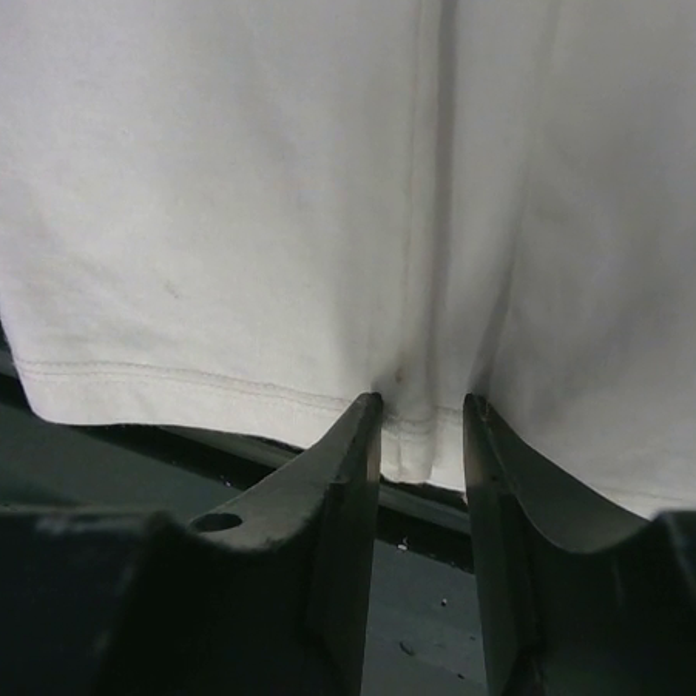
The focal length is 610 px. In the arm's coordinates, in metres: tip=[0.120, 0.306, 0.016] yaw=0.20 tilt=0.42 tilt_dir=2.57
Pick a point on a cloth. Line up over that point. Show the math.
Cloth: pixel (598, 190)
Where the gripper would land: (420, 410)
Offset right in the picture ≈ 0.034 m
Offset up in the picture ≈ 0.058 m
Picture right, in the arm's axes = (cos(yaw), sin(yaw)) = (cos(0.20), sin(0.20)) = (0.980, 0.199)
Picture up, in the arm's axes = (-sin(yaw), cos(yaw)) = (-0.199, 0.980)
Move = offset right · picture right + offset up · picture up = 0.034 · (0.980, 0.199) + 0.058 · (-0.199, 0.980) = (0.022, 0.064) m
Target = tip + move = (0.120, 0.306) + (0.022, 0.064) = (0.142, 0.370) m
Length of the move = √(0.022² + 0.064²) = 0.068 m
Lined up to begin with (within 0.02 m)? 0.068 ≥ 0.02, so no
